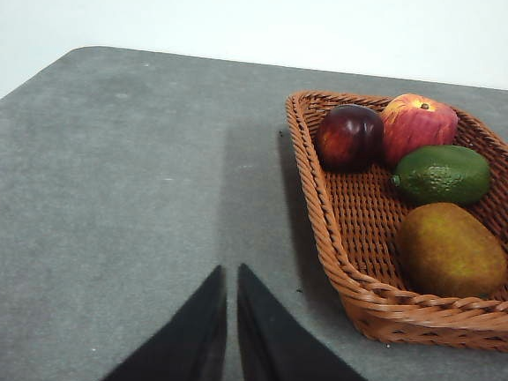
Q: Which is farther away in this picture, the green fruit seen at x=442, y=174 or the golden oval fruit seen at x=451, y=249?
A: The green fruit
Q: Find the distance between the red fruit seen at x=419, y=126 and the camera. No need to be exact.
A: 36 cm
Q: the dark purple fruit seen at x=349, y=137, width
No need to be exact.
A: 6 cm
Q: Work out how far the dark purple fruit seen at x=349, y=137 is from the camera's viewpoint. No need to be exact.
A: 36 cm
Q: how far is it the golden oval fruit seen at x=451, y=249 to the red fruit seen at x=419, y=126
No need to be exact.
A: 15 cm
